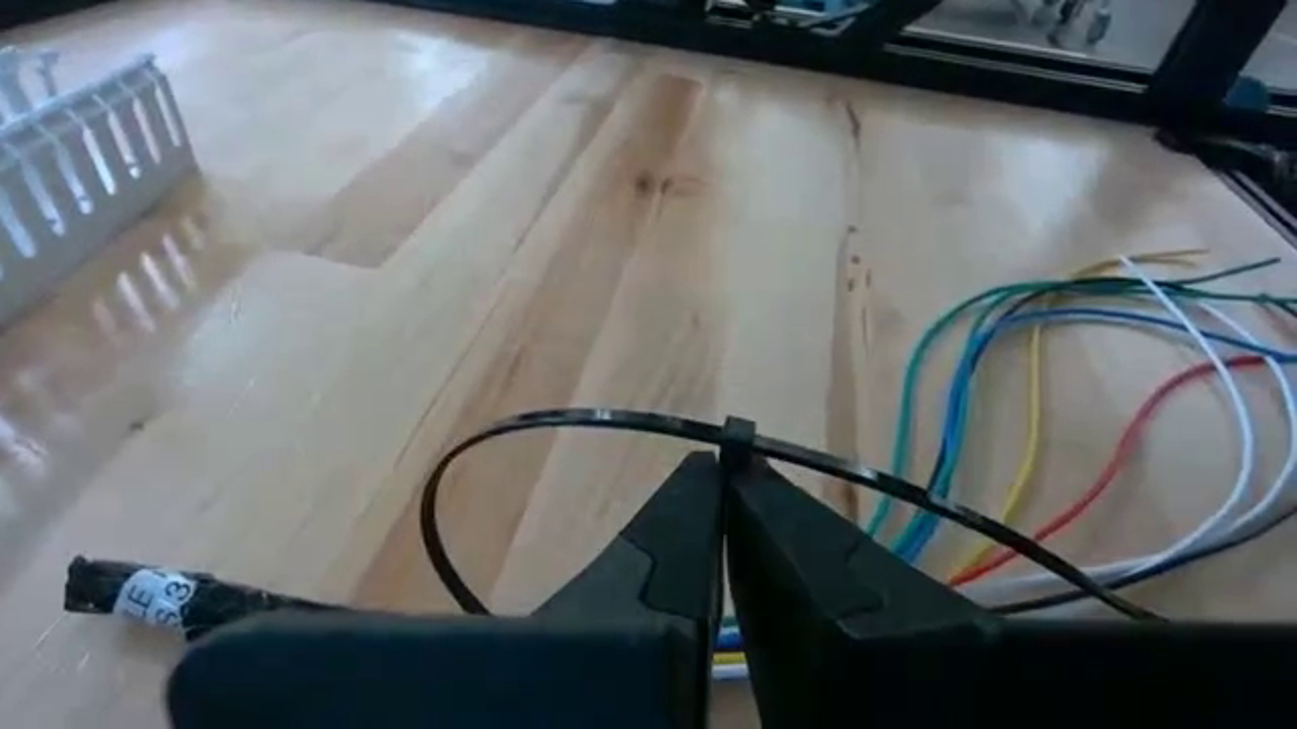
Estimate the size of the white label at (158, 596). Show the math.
Actual size ≈ 1.4 cm
Edge pixels: (123, 587), (184, 604)
Size in the image = √((184 - 123)² + (604 - 587)²) = 63 px
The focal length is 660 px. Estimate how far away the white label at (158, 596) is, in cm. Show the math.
Depth = focal length × actual size / size in the image = 660 × 1.4 / 63 = 14.7 cm
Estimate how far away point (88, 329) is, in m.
0.208
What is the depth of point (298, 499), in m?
0.170
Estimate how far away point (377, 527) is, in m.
0.166
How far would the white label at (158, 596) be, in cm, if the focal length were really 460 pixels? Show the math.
Depth = focal length × actual size / size in the image = 460 × 1.4 / 63 = 10.2 cm
